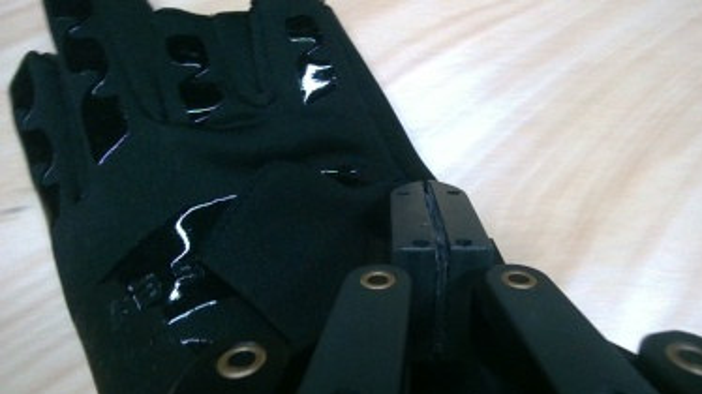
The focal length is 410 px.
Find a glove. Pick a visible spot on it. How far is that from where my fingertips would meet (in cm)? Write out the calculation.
Where the fingertips would meet: pixel (434, 232), depth ≈ 11.2 cm
Glove: pixel (220, 152), depth ≈ 10.5 cm
Forward = object depth - fingertip depth = 10.5 - 11.2 = -0.7 cm
Right of the fingertips ≈ -5.6 cm
Down from the fingertips ≈ -2.1 cm
Distance = sqrt(forward^2 + right^2 + down^2) = sqrt((-0.7)^2 + (-5.6)^2 + (-2.1)^2) = 6.0 cm
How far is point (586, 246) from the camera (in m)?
0.118
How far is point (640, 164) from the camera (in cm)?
12.9
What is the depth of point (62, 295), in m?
0.093
